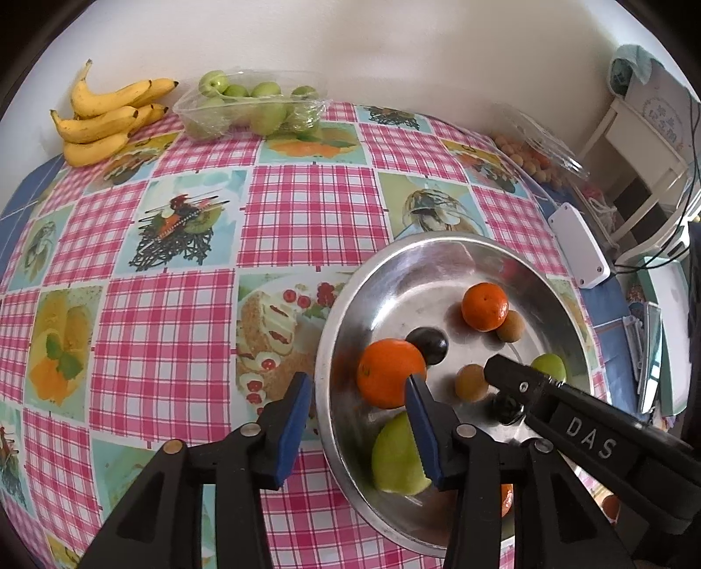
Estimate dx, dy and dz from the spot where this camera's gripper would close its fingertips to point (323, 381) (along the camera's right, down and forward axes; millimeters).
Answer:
(-15, 2, 0)

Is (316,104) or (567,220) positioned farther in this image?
(567,220)

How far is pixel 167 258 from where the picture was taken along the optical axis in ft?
0.575

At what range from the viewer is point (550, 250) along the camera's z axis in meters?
0.273

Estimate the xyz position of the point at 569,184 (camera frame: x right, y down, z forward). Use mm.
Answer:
(486, -279, 418)

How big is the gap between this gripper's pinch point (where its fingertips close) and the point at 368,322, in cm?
5.1

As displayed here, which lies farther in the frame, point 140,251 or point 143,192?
point 143,192

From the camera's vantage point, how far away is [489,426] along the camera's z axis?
6.56 inches

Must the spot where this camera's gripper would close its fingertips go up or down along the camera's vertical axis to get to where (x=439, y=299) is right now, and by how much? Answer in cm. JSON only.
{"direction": "up", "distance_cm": 4.1}

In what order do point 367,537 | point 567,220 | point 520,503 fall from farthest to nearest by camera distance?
point 567,220, point 367,537, point 520,503

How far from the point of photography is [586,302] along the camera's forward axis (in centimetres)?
25.2

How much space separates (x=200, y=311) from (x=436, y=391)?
172mm

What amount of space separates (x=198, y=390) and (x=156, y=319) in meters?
0.063

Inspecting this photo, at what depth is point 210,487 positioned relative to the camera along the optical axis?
0.118m

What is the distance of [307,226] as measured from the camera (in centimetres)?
21.1

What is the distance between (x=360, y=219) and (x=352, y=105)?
0.867ft

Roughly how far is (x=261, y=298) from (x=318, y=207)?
0.098 metres

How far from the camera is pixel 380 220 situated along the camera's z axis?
22.8 cm

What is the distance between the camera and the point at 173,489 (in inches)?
1.81

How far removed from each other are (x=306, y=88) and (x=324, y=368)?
1.165 ft

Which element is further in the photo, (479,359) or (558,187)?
(558,187)

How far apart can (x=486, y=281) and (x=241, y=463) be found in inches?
8.64

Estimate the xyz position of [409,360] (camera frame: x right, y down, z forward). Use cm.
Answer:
(2.9, 2.8, 14.0)

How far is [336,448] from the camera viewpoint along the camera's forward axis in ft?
0.385

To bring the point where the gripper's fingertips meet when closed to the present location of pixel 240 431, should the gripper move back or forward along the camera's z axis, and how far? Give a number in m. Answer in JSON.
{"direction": "back", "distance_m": 0.057}

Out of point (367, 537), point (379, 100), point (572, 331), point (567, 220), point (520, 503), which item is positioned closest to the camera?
point (520, 503)

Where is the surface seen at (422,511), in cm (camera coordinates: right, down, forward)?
(4.2, 12.7, 12.9)
